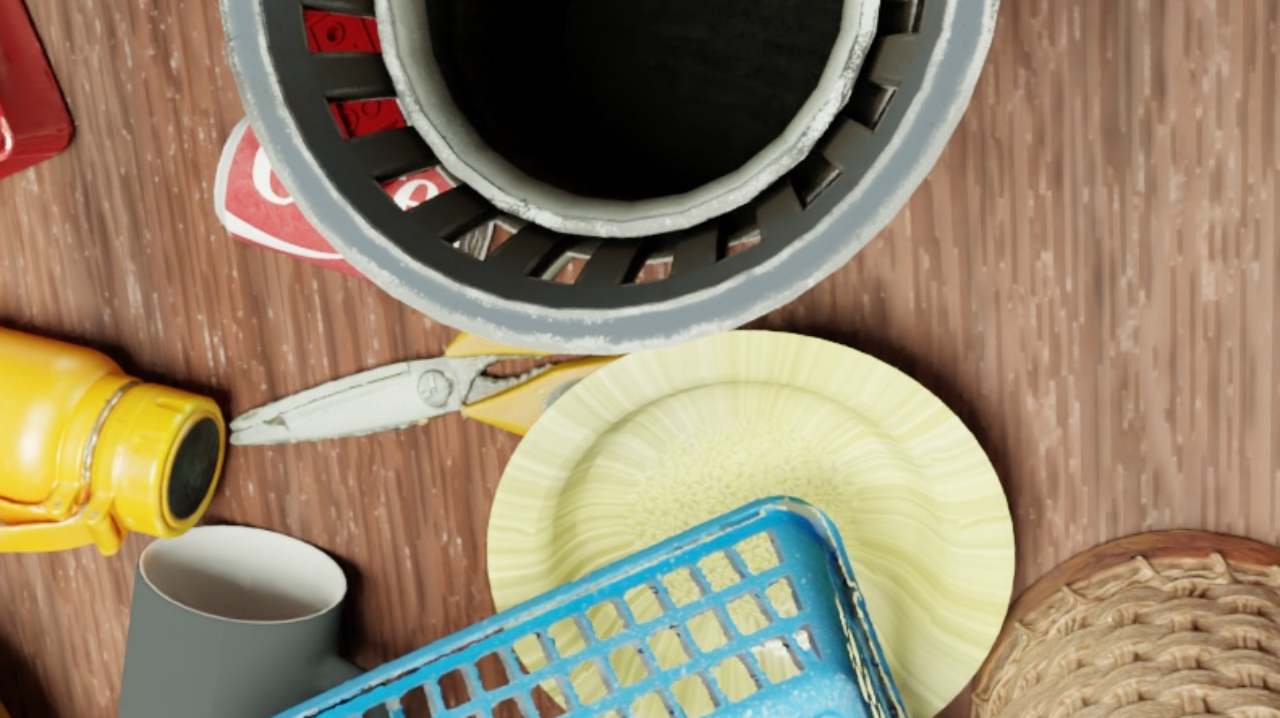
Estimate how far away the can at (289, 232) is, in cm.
55.9
